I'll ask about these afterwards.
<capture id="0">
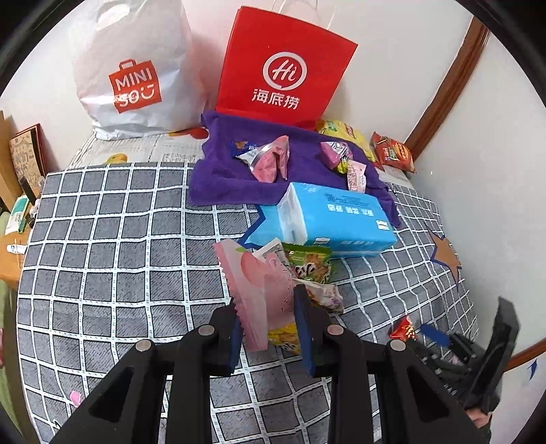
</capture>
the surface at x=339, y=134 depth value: 18.2 inches
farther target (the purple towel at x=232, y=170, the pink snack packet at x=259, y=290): the purple towel
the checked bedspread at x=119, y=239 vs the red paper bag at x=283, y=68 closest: the checked bedspread
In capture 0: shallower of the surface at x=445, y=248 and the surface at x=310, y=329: the surface at x=310, y=329
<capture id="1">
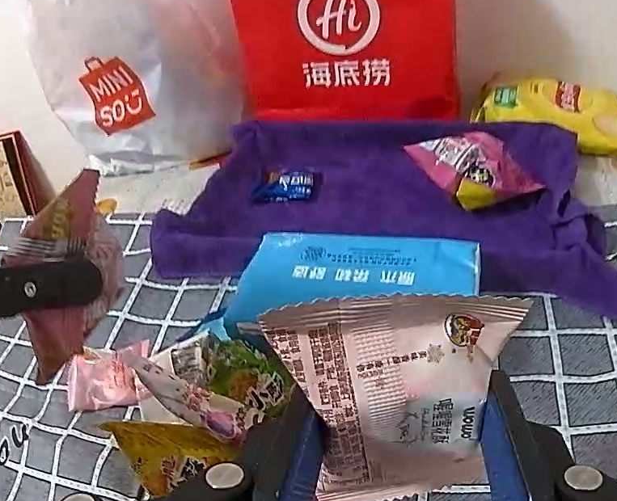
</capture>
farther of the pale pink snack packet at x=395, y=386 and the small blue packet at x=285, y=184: the small blue packet
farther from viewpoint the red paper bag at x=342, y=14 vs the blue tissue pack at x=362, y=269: the red paper bag
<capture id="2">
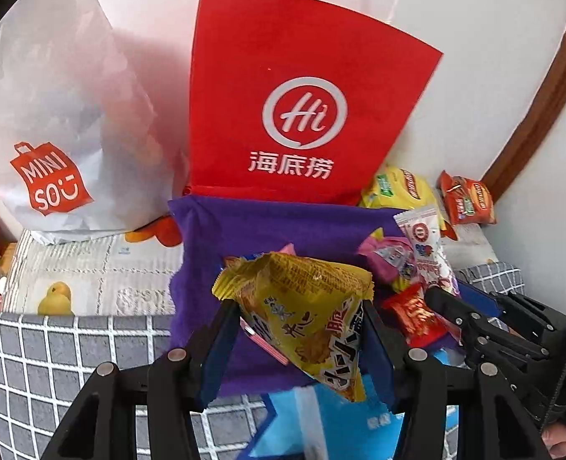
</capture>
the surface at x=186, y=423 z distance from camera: 1.8 inches
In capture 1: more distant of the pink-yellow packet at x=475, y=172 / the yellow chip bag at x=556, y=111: the yellow chip bag
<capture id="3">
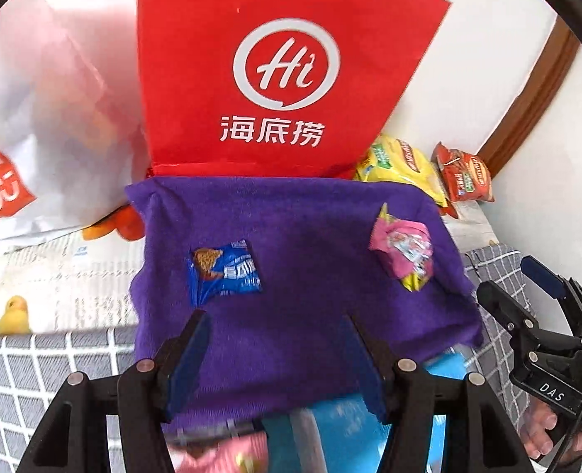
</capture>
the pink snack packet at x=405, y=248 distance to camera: 8.9 inches
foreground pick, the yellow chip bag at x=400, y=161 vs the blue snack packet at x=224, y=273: the blue snack packet
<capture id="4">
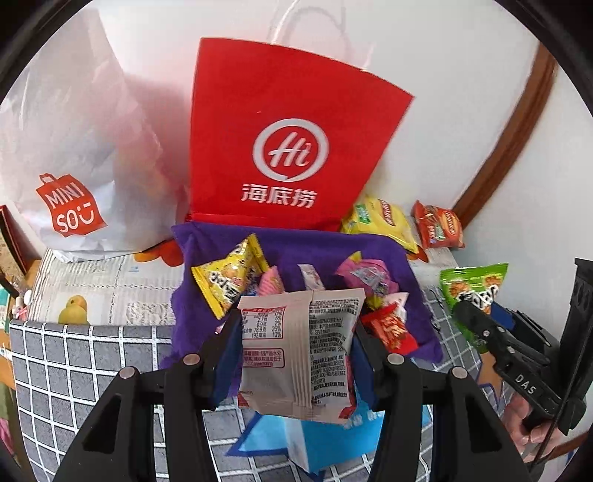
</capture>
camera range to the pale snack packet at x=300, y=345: 3.7 inches
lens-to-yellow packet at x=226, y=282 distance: 9.1 inches
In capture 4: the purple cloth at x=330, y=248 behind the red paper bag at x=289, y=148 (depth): 4.9 inches
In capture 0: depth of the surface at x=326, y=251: 8.2 inches
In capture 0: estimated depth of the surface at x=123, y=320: 6.4 inches
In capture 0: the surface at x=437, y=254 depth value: 14.8 inches
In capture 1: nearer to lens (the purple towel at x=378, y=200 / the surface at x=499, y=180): the surface at x=499, y=180
